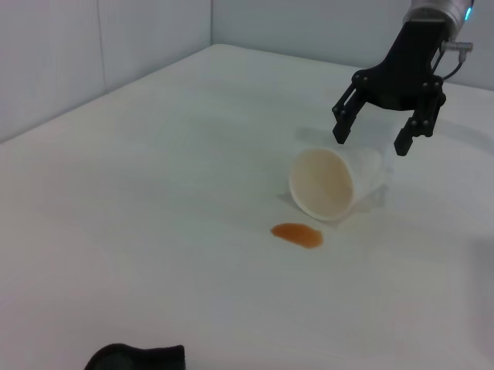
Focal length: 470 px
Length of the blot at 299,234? 4.3 cm
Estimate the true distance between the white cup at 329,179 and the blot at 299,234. 7.0 cm
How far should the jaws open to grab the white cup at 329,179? 6.7 cm
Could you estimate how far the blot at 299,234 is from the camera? 42.6 cm
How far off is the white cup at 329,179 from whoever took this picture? 45.9 cm
